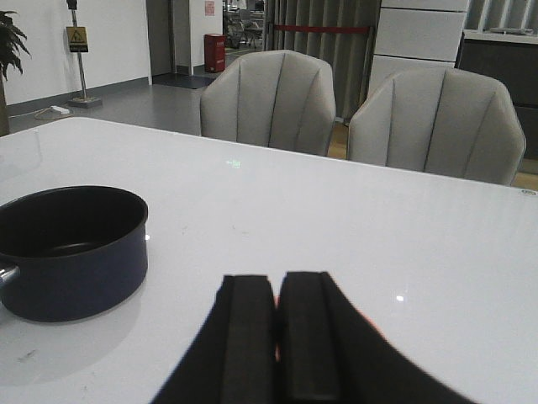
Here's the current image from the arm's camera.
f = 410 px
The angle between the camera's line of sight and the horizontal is 26 deg.
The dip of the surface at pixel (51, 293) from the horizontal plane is 87 deg.
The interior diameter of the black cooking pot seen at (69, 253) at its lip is 16.0 cm.
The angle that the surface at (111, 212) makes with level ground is 88 deg.
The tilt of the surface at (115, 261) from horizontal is 80 deg.
